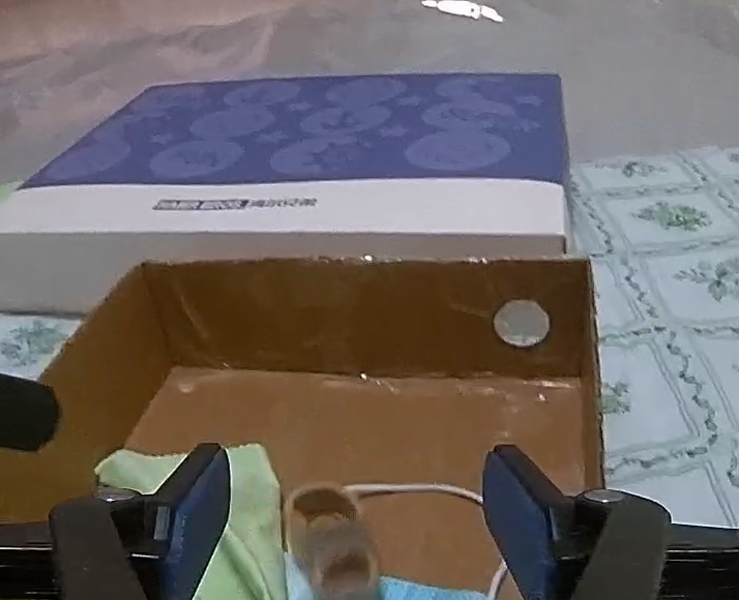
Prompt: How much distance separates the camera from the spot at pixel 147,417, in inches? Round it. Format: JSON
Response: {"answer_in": 14}

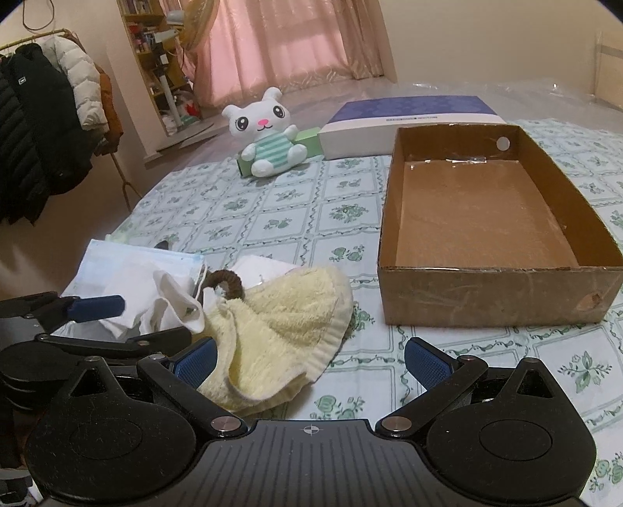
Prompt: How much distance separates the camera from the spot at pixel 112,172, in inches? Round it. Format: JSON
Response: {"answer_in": 51}

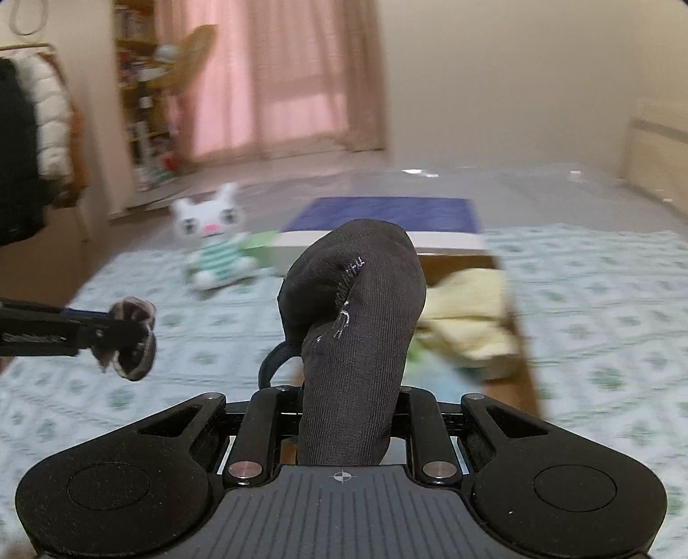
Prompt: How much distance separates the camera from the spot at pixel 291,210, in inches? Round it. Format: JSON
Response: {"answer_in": 35}

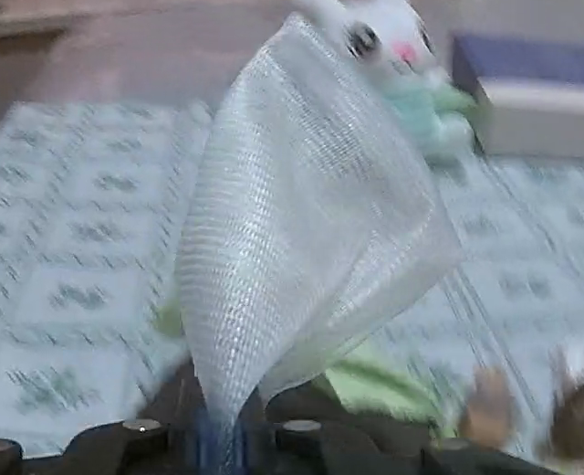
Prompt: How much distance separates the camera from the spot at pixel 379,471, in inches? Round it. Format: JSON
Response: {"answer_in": 4}

